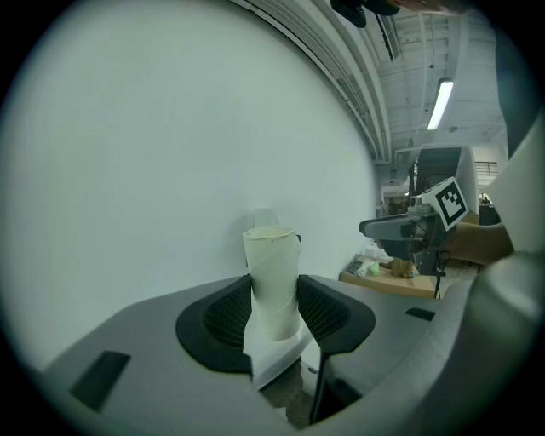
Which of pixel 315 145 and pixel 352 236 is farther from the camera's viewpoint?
pixel 352 236

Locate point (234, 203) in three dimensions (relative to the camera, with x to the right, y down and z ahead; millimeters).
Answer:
(-116, -38, 373)

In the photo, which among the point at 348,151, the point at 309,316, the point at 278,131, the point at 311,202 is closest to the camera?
the point at 309,316

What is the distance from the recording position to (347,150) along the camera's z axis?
3.811 ft

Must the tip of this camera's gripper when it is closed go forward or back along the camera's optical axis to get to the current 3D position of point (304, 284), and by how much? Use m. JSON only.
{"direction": "back", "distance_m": 0.022}

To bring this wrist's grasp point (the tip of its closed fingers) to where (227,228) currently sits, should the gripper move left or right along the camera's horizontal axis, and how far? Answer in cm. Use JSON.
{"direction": "left", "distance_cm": 14.0}

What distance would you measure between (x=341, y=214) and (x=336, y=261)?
0.38 metres

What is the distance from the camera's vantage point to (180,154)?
26.4cm

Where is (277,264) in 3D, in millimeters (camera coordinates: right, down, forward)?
(3, 35, 92)

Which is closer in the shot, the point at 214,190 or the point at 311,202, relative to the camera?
the point at 214,190

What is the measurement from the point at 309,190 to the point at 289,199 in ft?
0.57

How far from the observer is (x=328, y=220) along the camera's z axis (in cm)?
80.2

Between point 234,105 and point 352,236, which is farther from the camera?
point 352,236

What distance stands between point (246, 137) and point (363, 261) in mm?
1461

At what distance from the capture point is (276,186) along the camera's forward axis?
1.591 feet

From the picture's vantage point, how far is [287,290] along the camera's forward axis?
9.5 centimetres

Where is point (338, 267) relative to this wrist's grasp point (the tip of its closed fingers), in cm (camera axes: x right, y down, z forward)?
(54.8, 38.4, 87.9)

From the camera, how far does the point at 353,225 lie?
127.0cm

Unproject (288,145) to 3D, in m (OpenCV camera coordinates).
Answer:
(0.066, -0.322, 0.531)

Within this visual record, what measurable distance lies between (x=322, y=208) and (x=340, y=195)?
1.141ft

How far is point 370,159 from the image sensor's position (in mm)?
2715

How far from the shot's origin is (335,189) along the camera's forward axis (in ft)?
2.89

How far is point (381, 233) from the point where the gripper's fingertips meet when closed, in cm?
17.5

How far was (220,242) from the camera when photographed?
344mm

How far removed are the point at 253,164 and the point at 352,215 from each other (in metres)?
1.20

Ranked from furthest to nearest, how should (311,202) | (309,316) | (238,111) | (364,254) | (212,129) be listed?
(364,254)
(311,202)
(238,111)
(212,129)
(309,316)

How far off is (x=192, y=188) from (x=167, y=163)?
0.09 metres
